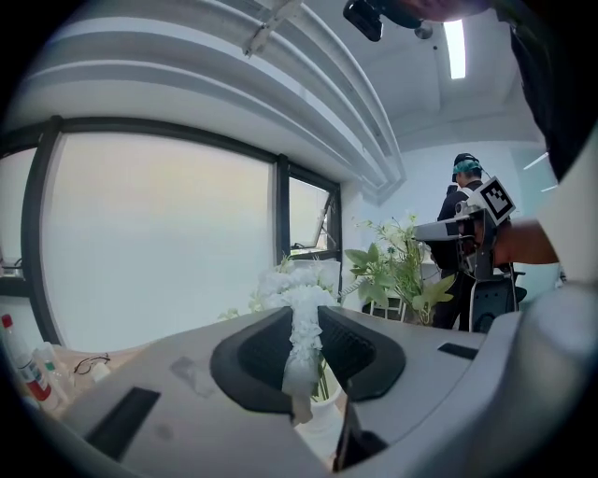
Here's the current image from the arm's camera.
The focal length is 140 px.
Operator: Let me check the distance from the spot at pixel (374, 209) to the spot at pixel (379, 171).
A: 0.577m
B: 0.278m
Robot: A
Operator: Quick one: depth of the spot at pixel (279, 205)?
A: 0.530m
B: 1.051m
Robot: B
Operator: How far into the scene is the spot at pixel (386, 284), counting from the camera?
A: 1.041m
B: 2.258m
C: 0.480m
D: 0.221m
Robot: D
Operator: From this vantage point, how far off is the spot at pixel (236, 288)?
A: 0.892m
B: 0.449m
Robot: A
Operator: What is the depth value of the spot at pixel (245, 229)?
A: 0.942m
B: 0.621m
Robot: A
